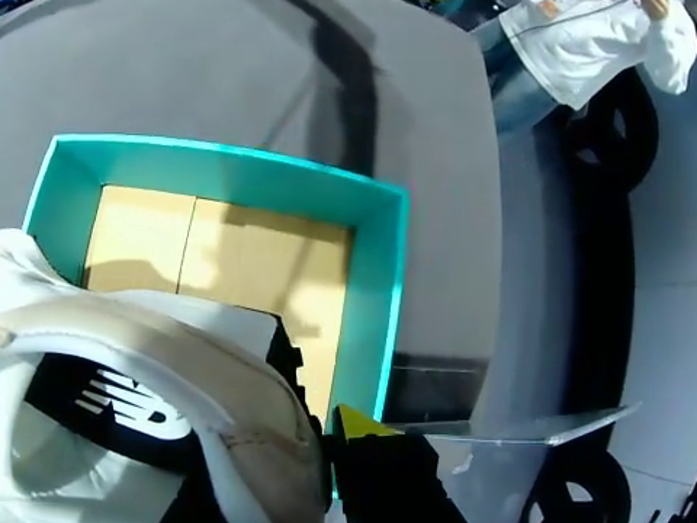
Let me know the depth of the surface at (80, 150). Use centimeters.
21 cm

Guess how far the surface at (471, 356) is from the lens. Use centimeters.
46 cm

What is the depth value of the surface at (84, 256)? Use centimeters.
29 cm

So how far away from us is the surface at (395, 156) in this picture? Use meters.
0.46 m

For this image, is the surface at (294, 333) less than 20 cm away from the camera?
no

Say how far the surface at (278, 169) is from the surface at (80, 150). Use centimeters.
22 cm

